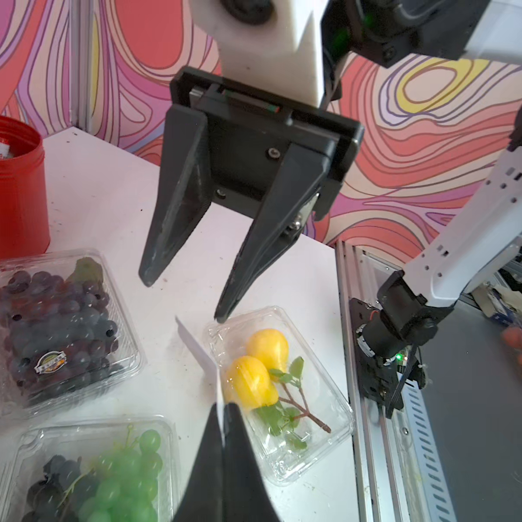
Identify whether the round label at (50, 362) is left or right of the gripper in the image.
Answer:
left
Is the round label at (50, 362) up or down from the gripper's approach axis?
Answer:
down
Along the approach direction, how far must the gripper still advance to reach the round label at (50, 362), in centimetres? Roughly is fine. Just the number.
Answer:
14
